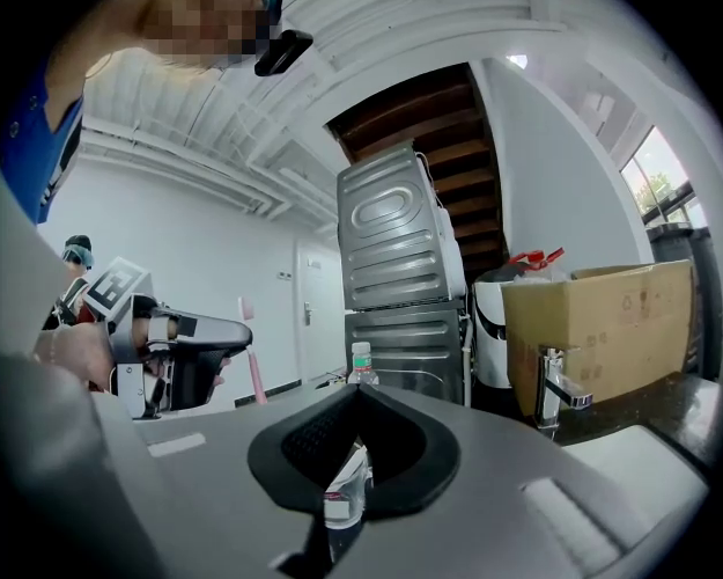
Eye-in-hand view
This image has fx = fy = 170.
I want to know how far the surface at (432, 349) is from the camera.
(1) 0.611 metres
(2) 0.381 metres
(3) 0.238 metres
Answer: 1
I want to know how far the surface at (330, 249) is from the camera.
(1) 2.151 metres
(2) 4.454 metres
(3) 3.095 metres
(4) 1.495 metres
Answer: 3
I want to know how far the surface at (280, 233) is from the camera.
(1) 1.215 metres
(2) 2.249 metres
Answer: 2
